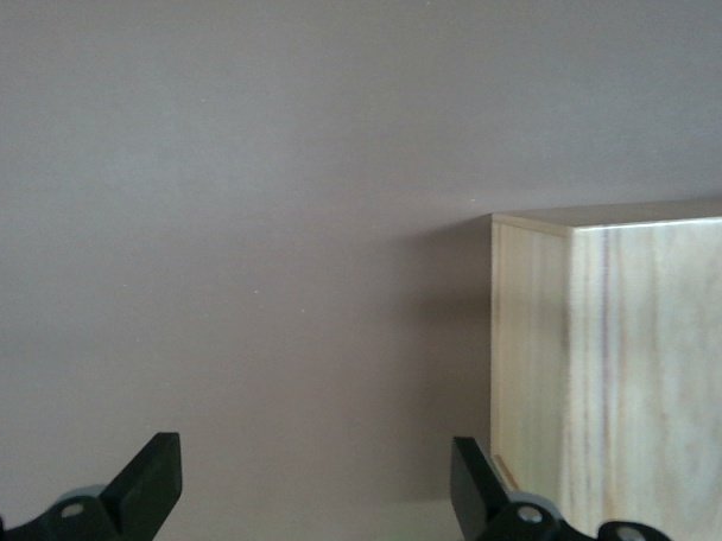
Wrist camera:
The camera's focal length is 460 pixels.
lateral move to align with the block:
Right: 9.8 inches
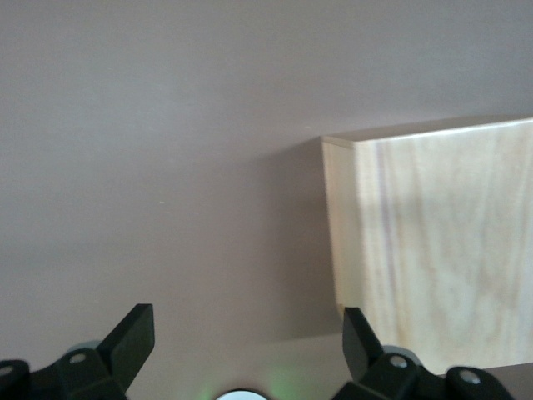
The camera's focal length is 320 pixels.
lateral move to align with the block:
Right: 8.2 inches
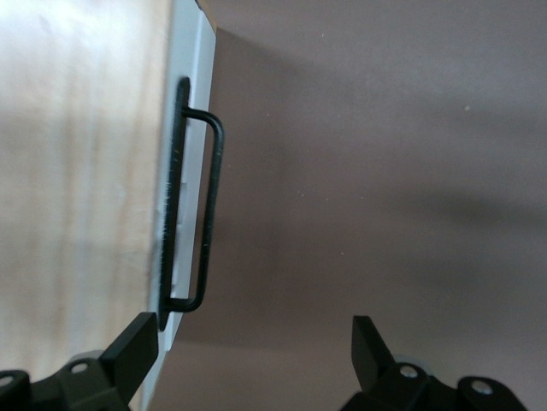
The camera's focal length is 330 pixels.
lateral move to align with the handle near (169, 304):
Left: 2.7 inches
